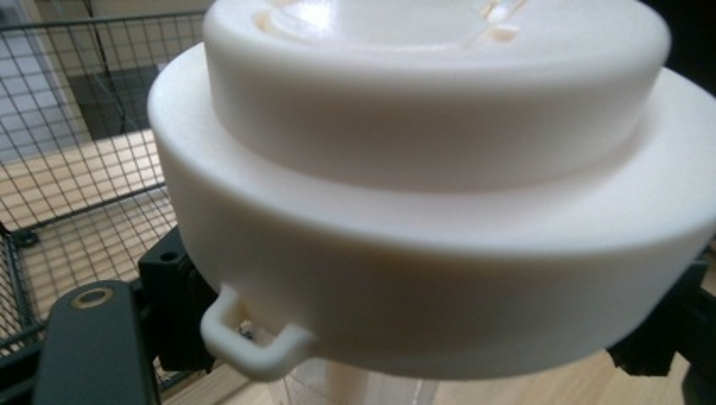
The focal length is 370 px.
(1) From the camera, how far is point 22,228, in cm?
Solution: That's 31 cm.
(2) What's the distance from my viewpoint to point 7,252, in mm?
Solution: I'd estimate 290 mm.
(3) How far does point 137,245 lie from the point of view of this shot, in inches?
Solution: It's 12 in away.
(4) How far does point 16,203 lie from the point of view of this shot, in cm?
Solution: It's 34 cm away.
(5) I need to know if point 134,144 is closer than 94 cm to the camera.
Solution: Yes.
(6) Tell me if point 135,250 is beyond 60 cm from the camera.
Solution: No.
